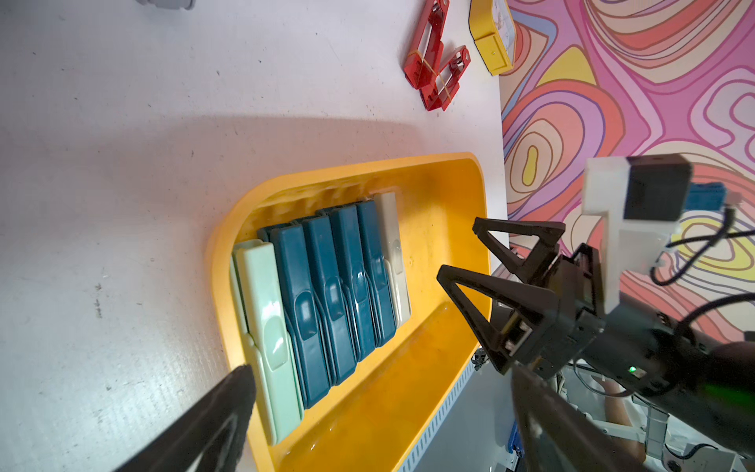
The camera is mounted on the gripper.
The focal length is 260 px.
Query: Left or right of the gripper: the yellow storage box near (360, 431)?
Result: left
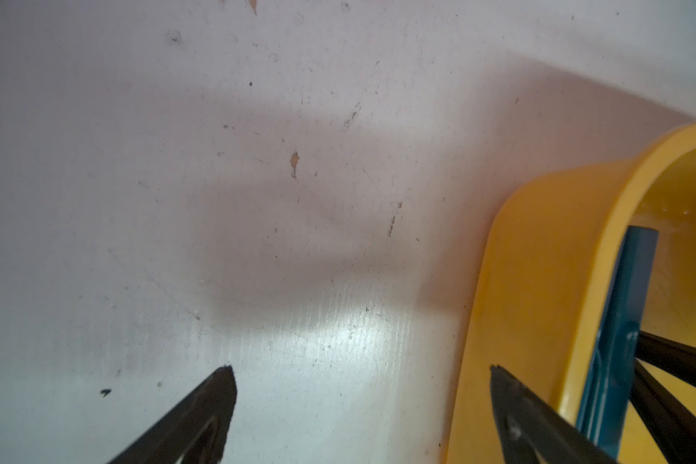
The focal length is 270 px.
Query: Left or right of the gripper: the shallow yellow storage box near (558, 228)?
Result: right
